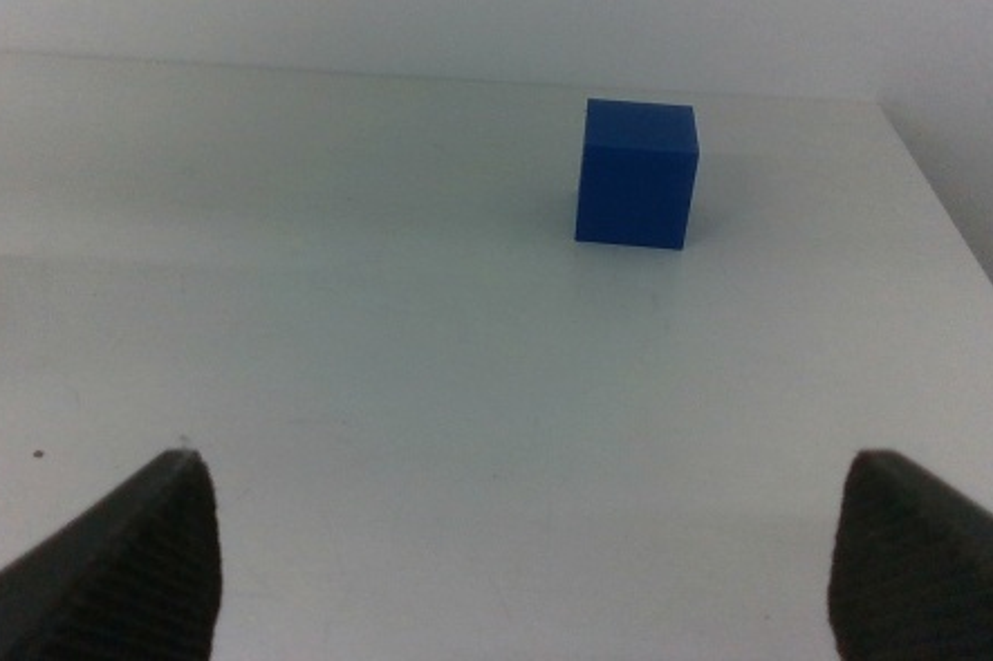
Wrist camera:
fingertips to the blue cube along approach axis: 0.34 m
lateral move to align with the blue cube: right 0.07 m
